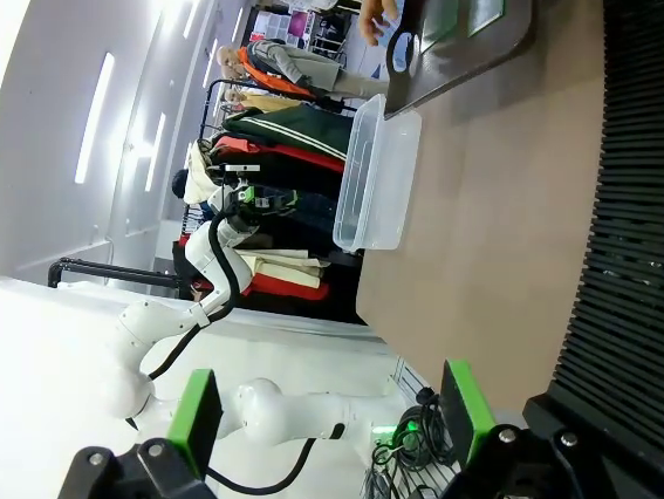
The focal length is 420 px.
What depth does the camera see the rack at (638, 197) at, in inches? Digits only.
11.4
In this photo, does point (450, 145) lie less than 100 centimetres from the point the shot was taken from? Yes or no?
yes
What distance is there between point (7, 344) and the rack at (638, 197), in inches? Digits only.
98.2
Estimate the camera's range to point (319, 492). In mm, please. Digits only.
2098
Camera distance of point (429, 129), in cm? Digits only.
81.6
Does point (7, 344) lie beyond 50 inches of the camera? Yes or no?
yes
